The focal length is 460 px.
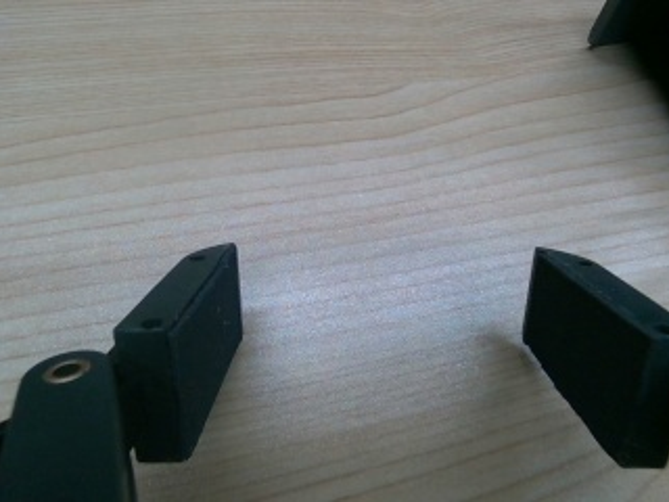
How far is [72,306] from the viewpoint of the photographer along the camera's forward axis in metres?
0.111

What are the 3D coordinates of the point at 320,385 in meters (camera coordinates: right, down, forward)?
(-0.003, 0.031, 0.104)

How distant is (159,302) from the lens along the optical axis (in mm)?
71

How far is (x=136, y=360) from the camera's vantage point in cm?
6.4

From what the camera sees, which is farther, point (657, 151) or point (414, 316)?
point (657, 151)

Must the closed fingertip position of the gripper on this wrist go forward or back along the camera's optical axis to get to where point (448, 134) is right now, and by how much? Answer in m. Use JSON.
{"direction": "forward", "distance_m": 0.030}

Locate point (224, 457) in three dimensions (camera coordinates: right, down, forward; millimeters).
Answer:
(-23, 44, 96)

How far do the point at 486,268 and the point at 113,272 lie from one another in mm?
97

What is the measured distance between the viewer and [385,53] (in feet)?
0.528

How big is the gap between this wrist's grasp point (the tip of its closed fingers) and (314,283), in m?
0.017

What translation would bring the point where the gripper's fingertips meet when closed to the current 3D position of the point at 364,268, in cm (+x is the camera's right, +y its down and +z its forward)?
(-0.3, -0.3, 0.6)

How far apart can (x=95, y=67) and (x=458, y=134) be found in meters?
0.122

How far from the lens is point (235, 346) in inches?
3.94

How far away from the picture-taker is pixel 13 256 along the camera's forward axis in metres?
0.117

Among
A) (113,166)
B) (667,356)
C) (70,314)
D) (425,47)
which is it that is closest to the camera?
(667,356)

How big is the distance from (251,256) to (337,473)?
56mm

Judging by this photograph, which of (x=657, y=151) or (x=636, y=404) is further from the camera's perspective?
(x=657, y=151)

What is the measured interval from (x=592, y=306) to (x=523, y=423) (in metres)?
0.040

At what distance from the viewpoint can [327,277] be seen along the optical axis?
0.118 metres

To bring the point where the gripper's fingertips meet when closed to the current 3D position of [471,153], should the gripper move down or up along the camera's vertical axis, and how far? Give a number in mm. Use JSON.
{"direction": "up", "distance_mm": 38}

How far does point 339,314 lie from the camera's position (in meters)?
0.113

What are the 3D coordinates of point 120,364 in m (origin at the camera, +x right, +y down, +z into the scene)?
(-0.030, 0.016, 0.064)

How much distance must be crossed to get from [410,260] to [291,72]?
8.0cm

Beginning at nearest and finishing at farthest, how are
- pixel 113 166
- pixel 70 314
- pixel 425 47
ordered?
pixel 70 314 < pixel 113 166 < pixel 425 47

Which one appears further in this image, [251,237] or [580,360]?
[251,237]

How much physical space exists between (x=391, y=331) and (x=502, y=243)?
41mm

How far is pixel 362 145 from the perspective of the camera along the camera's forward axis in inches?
5.50
